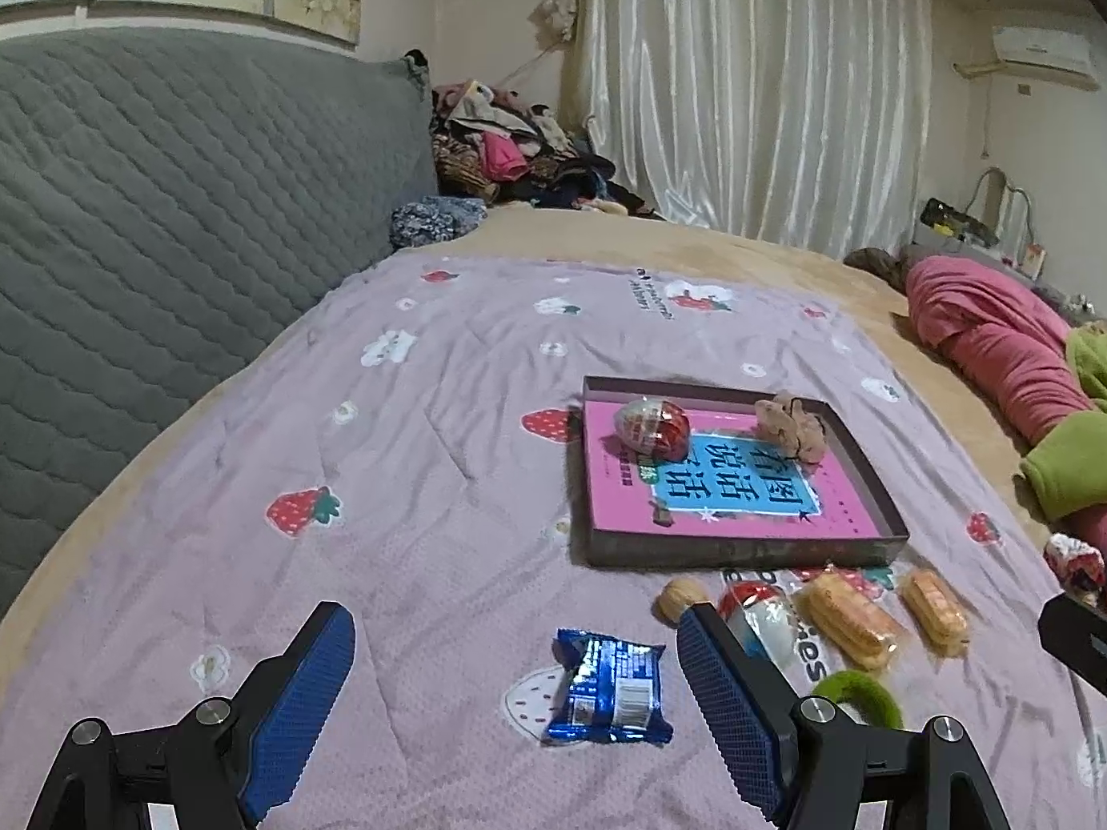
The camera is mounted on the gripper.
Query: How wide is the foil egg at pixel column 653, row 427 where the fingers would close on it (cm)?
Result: 7.1 centimeters
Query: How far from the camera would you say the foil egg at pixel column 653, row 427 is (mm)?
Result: 444 millimeters
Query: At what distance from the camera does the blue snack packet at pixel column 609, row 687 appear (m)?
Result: 0.263 meters
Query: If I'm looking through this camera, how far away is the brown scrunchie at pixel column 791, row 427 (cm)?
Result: 43.4 centimeters
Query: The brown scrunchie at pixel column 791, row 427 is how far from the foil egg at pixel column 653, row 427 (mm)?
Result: 144 millimeters
